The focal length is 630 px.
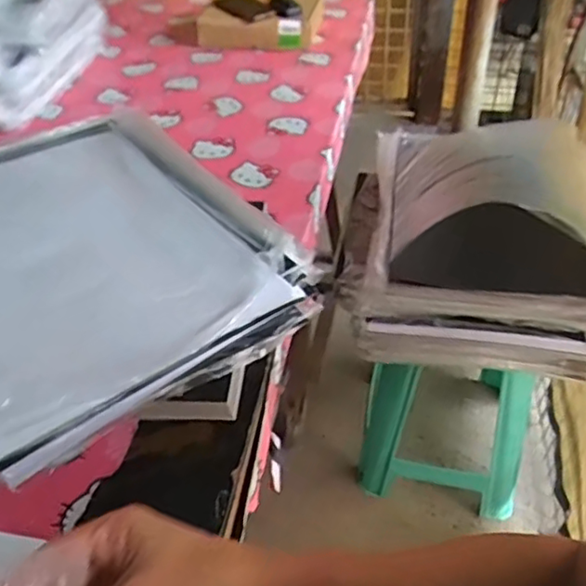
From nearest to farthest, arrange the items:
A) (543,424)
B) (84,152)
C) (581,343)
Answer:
(84,152), (581,343), (543,424)

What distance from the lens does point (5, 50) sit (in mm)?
1174

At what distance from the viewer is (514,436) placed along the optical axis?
1.587 metres

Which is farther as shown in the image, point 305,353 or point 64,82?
point 305,353

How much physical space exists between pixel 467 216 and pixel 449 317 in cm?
19.0

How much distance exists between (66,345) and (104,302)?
0.068 m

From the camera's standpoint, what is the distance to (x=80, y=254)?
30.73 inches

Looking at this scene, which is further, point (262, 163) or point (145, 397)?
point (262, 163)

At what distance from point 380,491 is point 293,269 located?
1053 mm

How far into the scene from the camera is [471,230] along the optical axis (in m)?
1.063

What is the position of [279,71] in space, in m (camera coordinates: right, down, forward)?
(-0.030, -0.485, 1.373)

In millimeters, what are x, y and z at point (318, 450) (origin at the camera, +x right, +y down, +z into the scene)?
(68, 422, 1692)

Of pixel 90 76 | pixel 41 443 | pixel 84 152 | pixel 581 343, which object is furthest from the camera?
pixel 90 76

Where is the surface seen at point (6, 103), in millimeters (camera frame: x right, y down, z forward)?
(-558, -370, 1224)

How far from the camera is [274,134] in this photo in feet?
3.982

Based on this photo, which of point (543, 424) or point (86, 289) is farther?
point (543, 424)

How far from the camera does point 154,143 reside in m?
0.927

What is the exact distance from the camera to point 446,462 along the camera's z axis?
1739 millimetres

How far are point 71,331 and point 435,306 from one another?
2.119 ft

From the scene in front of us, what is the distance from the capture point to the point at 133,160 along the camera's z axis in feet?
3.029

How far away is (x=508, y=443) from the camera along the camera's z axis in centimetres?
158.3

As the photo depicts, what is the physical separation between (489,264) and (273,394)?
500 millimetres

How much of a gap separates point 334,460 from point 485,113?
4.252 feet
